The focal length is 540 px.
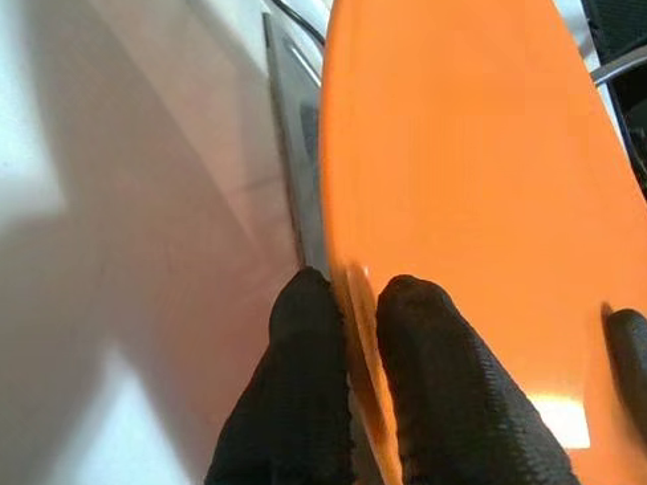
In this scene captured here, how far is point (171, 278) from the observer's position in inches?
5.81

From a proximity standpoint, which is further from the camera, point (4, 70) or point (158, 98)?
point (158, 98)

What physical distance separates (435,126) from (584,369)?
0.374 feet

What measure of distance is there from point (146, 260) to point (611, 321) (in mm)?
181

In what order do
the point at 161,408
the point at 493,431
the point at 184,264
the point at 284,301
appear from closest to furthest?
1. the point at 493,431
2. the point at 284,301
3. the point at 161,408
4. the point at 184,264

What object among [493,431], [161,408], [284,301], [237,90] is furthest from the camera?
[237,90]

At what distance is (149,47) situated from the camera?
21.6cm

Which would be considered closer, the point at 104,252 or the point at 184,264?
the point at 104,252

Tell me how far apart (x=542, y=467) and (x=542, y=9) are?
214 mm

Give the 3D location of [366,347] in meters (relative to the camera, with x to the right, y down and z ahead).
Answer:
(0.007, 0.018, 0.091)

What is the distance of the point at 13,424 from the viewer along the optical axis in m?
0.09

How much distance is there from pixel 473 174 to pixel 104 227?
103mm

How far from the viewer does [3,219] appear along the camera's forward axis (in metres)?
0.11

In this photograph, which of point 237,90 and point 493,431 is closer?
point 493,431

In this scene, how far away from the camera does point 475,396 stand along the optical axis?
0.212 feet

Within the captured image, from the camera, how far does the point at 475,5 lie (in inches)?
7.02

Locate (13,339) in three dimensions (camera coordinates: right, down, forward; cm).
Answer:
(-5.9, 1.9, 9.9)

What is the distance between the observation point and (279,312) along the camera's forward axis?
0.279 ft

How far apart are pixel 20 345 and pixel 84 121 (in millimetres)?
75

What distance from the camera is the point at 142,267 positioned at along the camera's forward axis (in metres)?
0.14

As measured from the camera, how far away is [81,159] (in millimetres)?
142

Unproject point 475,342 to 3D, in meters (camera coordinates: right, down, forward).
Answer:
(0.021, 0.014, 0.074)

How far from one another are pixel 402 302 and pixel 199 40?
0.758 feet
